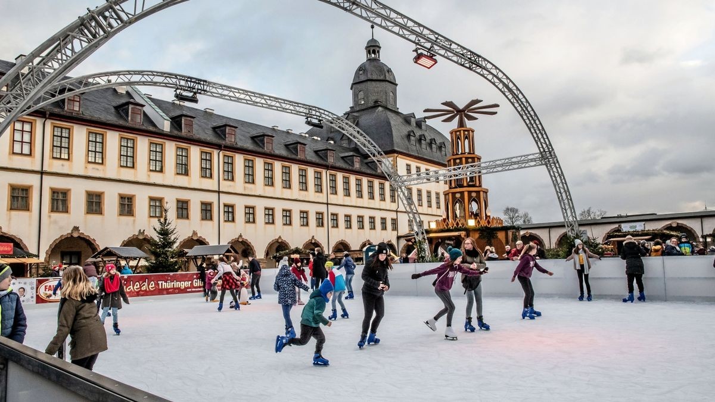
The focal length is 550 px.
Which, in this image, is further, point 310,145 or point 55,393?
point 310,145

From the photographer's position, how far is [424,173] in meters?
35.6

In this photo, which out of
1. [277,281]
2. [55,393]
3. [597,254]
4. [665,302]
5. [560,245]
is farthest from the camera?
[560,245]

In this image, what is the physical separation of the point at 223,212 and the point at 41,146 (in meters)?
13.1

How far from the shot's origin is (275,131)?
51375mm

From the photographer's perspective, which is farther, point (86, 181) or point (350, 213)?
point (350, 213)

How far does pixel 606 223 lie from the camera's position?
2019 inches

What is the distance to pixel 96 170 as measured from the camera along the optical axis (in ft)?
112

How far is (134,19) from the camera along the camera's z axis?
1398 cm

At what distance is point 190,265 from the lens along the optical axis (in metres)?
39.1

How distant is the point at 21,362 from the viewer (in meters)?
3.59

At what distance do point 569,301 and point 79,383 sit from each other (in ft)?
55.3

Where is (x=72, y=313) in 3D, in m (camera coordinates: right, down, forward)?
(-2.90, 1.15, 5.65)

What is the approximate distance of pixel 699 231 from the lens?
45.8 metres

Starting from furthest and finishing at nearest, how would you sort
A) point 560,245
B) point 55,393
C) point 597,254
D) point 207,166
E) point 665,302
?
point 560,245 → point 207,166 → point 597,254 → point 665,302 → point 55,393

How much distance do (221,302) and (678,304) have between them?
13.5 metres

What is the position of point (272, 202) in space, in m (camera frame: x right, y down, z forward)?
(-6.89, 0.10, 45.03)

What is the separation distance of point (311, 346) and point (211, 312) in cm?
831

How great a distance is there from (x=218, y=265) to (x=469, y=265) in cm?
1074

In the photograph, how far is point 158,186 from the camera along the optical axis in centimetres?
3728

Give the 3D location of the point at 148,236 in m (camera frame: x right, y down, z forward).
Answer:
(-13.46, 2.27, 35.75)

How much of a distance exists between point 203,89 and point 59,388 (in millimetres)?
24535

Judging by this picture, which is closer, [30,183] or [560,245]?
[30,183]
